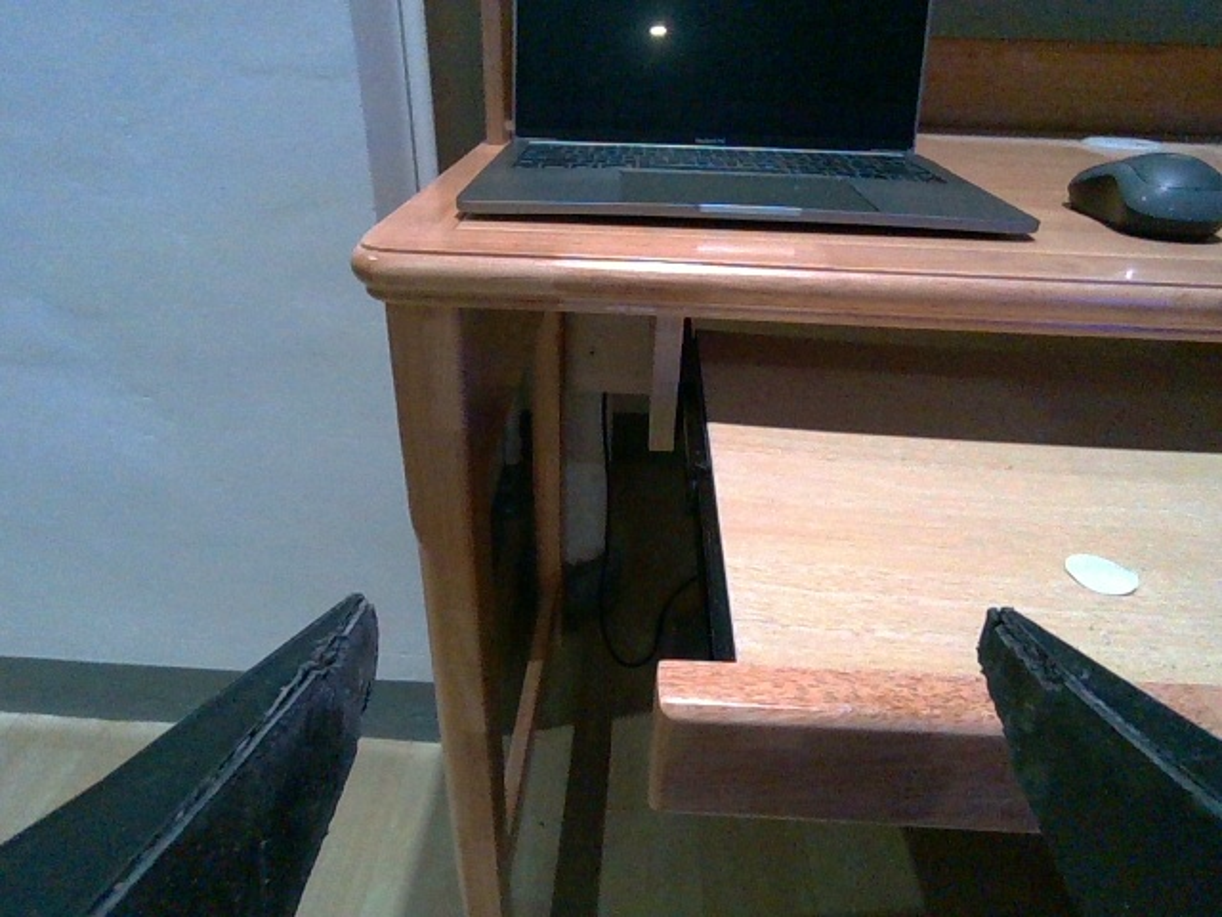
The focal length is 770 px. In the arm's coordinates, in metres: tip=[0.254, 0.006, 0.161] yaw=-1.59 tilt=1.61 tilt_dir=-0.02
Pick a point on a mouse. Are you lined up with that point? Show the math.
Mouse: at (1152, 191)
Spot straight below the gripper: below the picture
Offset right in the picture ≈ 0.272 m
Offset up in the picture ≈ 0.333 m
Picture right, in the arm's axes = (cos(yaw), sin(yaw)) = (cos(-1.59), sin(-1.59)) = (-0.019, -1.000)
Picture up, in the arm's axes = (-sin(yaw), cos(yaw)) = (1.000, -0.019)
Move = offset right × picture right + offset up × picture up = 0.272 × (-0.019, -1.000) + 0.333 × (1.000, -0.019) = (0.328, -0.278) m
Target = tip + move = (0.254, 0.006) + (0.328, -0.278) = (0.582, -0.272) m
Length of the move = √(0.328² + (-0.278)²) = 0.430 m
Lined up (within 0.02 m)? 0.430 ≥ 0.02, so no
